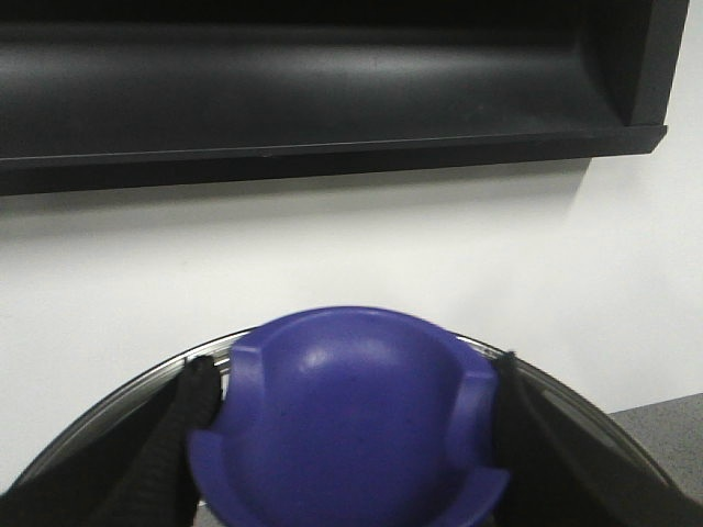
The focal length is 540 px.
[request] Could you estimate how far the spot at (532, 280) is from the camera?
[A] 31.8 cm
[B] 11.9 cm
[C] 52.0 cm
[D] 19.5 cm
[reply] [C]
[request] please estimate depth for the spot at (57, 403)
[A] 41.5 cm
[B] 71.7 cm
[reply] [A]
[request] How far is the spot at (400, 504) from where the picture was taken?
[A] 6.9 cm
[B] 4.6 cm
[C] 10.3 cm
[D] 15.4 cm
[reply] [C]
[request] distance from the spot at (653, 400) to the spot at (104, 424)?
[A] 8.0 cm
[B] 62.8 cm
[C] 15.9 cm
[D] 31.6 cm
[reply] [B]
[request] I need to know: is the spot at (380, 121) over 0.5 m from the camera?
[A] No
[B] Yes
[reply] [A]
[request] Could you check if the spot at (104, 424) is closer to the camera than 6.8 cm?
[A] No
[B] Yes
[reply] [A]
